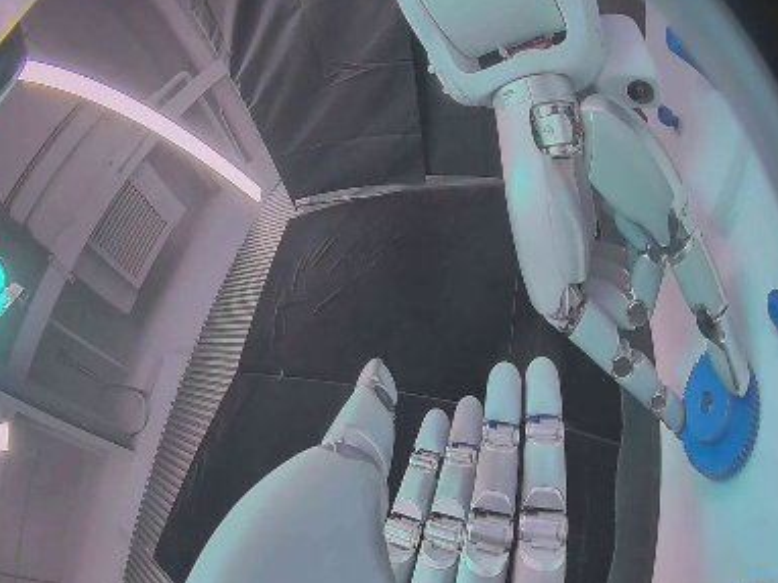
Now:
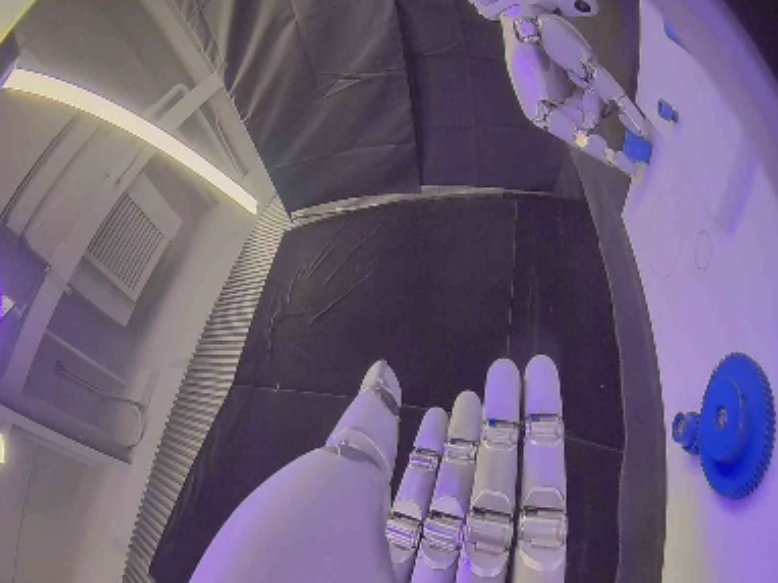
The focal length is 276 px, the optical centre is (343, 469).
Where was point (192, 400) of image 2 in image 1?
[197, 388]
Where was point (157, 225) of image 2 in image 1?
[160, 212]
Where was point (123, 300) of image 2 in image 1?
[126, 288]
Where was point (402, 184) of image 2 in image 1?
[407, 174]
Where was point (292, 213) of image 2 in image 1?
[296, 200]
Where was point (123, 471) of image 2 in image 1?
[127, 459]
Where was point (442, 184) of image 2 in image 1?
[447, 174]
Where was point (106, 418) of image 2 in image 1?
[110, 406]
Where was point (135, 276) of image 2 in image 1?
[138, 263]
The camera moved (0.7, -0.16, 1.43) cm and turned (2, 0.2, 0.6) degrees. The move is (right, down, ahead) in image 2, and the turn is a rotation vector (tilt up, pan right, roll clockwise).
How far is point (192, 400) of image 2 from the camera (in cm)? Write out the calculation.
In image 1: (197, 388)
Lens distortion: too large to triangulate
Depth by eye ≈ 118.9 cm
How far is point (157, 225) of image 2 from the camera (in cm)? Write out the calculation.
In image 1: (160, 212)
Lens distortion: too large to triangulate
Depth by eye ≈ 137.7 cm
